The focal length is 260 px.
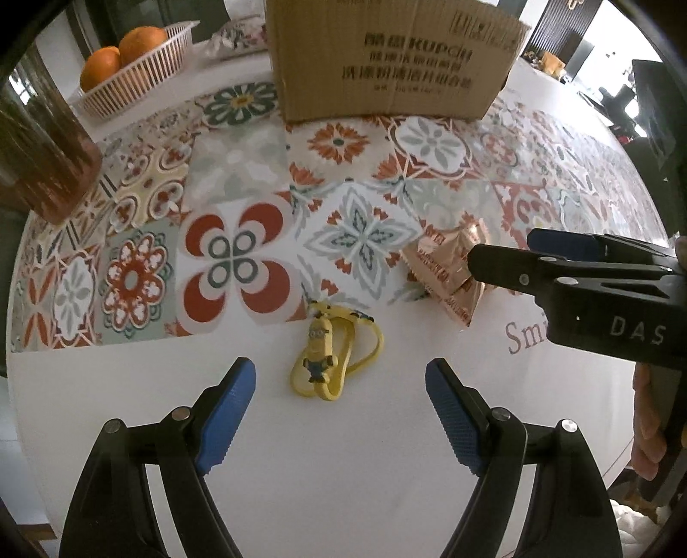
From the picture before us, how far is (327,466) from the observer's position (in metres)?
0.139

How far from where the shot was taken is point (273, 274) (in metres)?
0.170

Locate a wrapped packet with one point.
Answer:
(235, 36)

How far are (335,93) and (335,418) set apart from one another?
0.252 metres

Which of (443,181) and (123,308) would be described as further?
(443,181)

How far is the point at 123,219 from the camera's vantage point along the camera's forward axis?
17.6 centimetres

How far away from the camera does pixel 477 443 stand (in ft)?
0.207

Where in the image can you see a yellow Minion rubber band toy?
(328, 356)

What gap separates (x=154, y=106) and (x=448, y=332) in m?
0.433

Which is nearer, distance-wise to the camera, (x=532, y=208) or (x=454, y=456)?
(x=454, y=456)

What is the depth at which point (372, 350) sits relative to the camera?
15.9 cm

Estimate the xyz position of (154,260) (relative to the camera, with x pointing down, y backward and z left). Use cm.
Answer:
(-2.5, -16.7, 14.4)

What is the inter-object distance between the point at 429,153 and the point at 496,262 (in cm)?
15.8

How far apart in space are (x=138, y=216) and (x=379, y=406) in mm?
247

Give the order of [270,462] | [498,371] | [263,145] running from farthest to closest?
1. [263,145]
2. [498,371]
3. [270,462]

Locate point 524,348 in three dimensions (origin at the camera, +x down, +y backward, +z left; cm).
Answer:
(4.4, -16.7, -14.4)

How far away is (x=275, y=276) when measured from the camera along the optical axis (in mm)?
170

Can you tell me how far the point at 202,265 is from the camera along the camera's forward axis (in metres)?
0.169

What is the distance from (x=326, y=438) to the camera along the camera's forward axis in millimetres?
144
